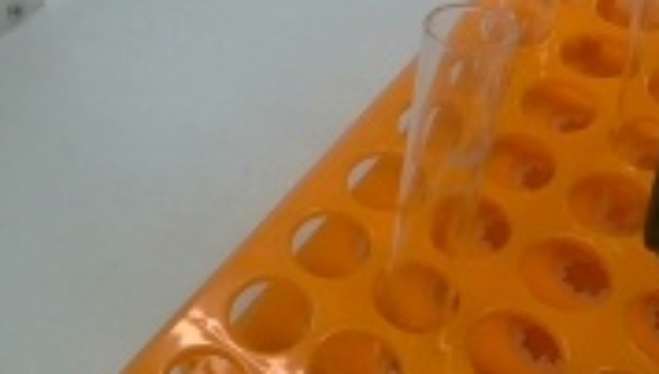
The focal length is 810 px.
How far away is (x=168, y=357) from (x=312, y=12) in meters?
0.18

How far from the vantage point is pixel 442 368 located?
17.1 cm

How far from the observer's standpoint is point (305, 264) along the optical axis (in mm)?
190

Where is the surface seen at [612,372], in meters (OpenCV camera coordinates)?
(0.053, 0.035, 0.170)

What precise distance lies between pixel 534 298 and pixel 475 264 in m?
0.01

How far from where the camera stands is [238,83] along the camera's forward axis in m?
0.29

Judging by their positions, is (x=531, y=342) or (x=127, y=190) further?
(x=127, y=190)

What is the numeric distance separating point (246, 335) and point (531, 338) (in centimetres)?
5.9

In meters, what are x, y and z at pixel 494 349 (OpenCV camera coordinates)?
(0.032, 0.032, 0.175)

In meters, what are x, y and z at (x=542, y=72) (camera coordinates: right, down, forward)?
(0.055, -0.031, 0.221)

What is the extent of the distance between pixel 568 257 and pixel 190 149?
0.434 feet

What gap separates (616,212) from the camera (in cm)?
19.5

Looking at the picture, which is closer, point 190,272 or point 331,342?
point 331,342

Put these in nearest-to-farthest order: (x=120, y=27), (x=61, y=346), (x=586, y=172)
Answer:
(x=586, y=172) < (x=61, y=346) < (x=120, y=27)

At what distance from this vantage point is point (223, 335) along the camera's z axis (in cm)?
17.6

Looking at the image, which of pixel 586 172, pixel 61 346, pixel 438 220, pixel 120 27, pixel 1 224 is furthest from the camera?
pixel 120 27

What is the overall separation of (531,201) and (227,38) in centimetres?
15.4

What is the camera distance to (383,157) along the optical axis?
207 mm

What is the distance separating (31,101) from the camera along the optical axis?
11.43 inches

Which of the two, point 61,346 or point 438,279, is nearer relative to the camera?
point 438,279

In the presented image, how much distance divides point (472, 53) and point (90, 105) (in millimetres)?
190

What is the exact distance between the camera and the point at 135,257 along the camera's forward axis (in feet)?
0.81

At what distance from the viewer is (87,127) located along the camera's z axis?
28.1 centimetres
